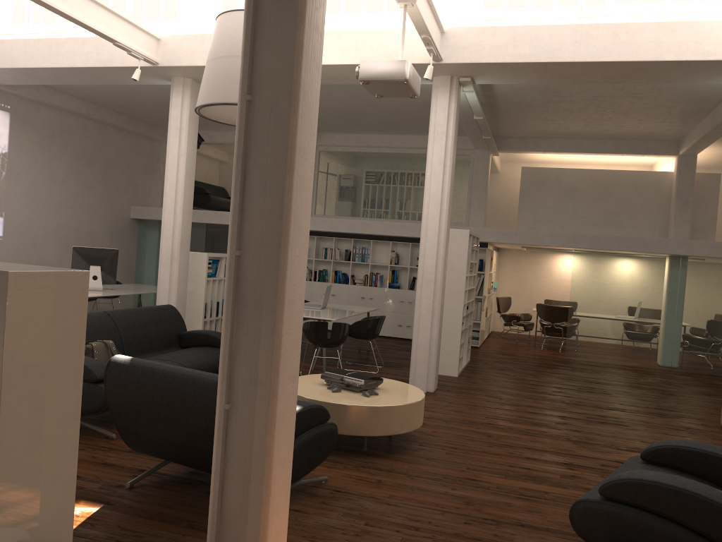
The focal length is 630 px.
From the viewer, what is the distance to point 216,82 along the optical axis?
6971mm

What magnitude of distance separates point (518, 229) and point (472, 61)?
6.56 metres

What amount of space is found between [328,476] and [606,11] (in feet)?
26.2

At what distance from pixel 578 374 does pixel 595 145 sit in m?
5.85

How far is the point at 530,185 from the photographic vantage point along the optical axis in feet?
53.1

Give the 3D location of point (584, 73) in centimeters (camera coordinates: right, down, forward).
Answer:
(328, -289, 918)

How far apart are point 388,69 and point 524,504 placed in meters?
4.55

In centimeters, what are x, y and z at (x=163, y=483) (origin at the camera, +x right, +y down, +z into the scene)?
(-171, 184, 544)

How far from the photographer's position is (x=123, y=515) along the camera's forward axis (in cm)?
475

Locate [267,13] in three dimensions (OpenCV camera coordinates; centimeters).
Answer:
(-57, -156, 380)

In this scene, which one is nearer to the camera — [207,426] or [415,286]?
[207,426]

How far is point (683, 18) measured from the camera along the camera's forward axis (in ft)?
30.3

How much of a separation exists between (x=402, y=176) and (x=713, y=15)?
9214 mm

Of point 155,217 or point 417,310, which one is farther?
point 155,217

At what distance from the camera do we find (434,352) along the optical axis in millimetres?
9934

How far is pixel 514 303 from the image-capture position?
19.6m

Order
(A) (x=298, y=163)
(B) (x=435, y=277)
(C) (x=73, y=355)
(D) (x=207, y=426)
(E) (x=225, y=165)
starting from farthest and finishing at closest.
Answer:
(E) (x=225, y=165), (B) (x=435, y=277), (D) (x=207, y=426), (A) (x=298, y=163), (C) (x=73, y=355)

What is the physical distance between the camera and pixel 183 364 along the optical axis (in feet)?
25.7

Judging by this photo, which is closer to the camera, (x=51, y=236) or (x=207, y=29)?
(x=207, y=29)

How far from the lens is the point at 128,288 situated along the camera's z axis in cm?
1406

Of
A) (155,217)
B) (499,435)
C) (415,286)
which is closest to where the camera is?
(499,435)

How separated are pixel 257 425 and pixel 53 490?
1.14 meters

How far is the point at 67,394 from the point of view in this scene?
3303mm
